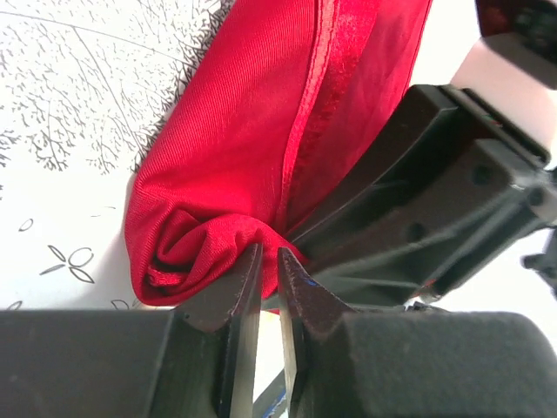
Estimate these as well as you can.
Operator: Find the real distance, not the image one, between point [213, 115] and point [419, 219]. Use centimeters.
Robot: approximately 8.8 centimeters
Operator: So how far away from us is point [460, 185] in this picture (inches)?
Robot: approximately 4.9 inches
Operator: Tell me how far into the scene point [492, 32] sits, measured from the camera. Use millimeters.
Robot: approximately 129 millimeters
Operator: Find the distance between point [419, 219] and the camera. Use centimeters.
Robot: approximately 13.4 centimeters
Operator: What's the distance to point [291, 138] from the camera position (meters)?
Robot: approximately 0.145 meters
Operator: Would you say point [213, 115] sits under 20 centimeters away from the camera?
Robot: yes
